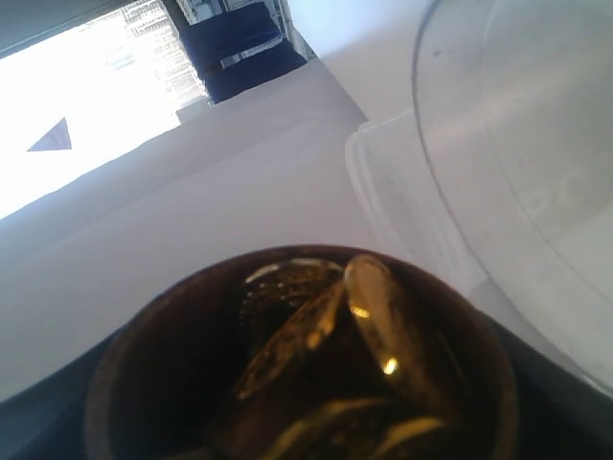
### which one closer to camera, the surface at (21, 108) or the surface at (58, 40)?
Of the surface at (21, 108) and the surface at (58, 40), the one in front from the camera's view is the surface at (21, 108).

### depth of the surface at (184, 196)
Give it in m.
In camera coordinates, the surface at (184, 196) has a depth of 0.69 metres.

### How far does the camera sit from the surface at (372, 233)? Give it in m.
The camera sees the surface at (372, 233) at a depth of 0.61 metres.

### Which of the surface at (145, 128) and the surface at (329, 27) is the camera farther from?
For the surface at (145, 128) versus the surface at (329, 27), the deeper object is the surface at (145, 128).

### What distance is the surface at (218, 98) from the camera at? Give it in m.
The camera sees the surface at (218, 98) at a depth of 1.63 metres.

### Length of the straight line joining the surface at (184, 196) and the surface at (329, 27)? Give it in m.
The segment joining the surface at (184, 196) and the surface at (329, 27) has a length of 0.32 metres.

### Could you work out the distance between the surface at (145, 128) and the surface at (58, 40)? Give it in m.
As the crow flies, the surface at (145, 128) to the surface at (58, 40) is 0.83 metres.

